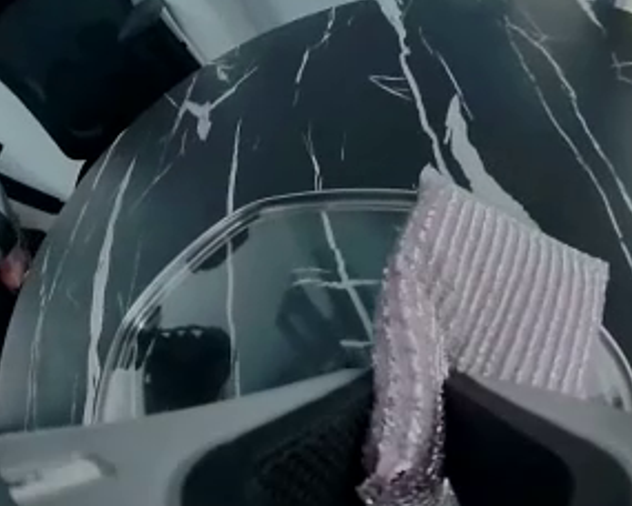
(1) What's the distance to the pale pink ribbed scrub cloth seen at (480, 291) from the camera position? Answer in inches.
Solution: That's 4.3 inches.
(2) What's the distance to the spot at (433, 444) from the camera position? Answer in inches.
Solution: That's 3.6 inches.
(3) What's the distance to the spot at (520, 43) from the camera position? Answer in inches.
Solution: That's 7.5 inches.
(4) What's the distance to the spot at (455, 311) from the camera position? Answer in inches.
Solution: That's 4.3 inches.
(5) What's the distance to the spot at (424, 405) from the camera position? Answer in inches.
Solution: That's 3.7 inches.
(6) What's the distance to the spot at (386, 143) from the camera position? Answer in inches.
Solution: That's 8.1 inches.
